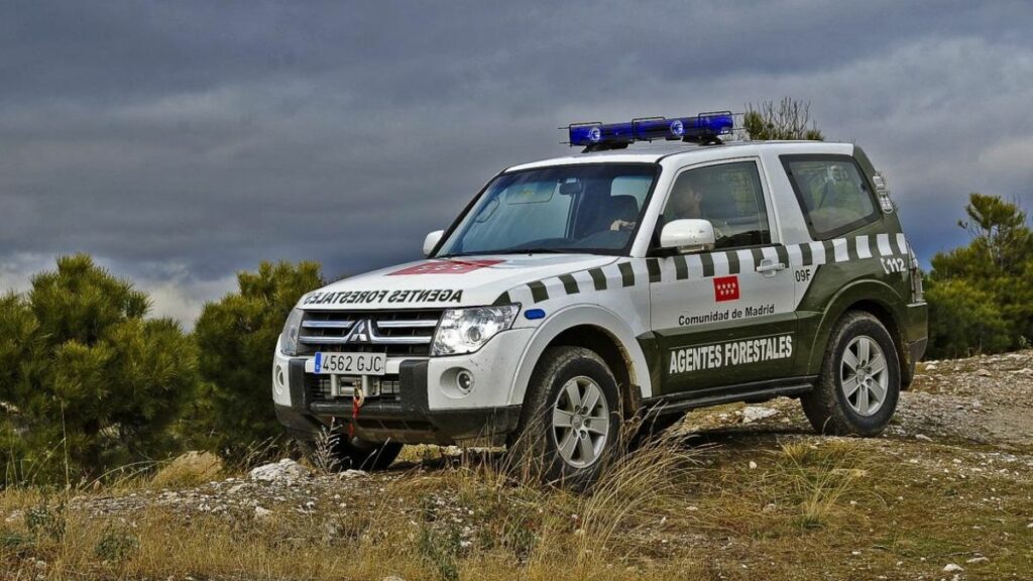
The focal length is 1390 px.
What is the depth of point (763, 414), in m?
13.031
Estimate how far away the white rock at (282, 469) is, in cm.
882.8
